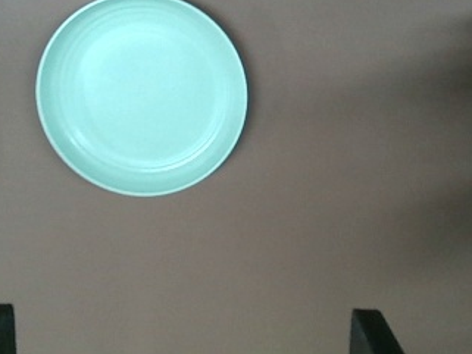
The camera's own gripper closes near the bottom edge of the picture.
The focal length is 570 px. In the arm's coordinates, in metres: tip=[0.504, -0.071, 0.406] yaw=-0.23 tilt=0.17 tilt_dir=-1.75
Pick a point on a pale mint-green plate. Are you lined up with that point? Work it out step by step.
Pale mint-green plate: at (141, 84)
Spot straight below the gripper: (204, 85)
Gap right in the image ≈ -0.060 m
Gap up in the image ≈ 0.002 m
Image right, in the arm's axes = (cos(yaw), sin(yaw)) = (cos(-0.23), sin(-0.23)) = (0.974, -0.228)
Image up, in the arm's axes = (-sin(yaw), cos(yaw)) = (0.228, 0.974)
Move = gap right × image right + gap up × image up = -0.060 × (0.974, -0.228) + 0.002 × (0.228, 0.974) = (-0.058, 0.016) m
Target = tip + move = (0.504, -0.071) + (-0.058, 0.016) = (0.446, -0.055) m
Length of the move = √((-0.058)² + 0.016²) = 0.060 m
Lined up (within 0.02 m)? 0.060 ≥ 0.02, so no
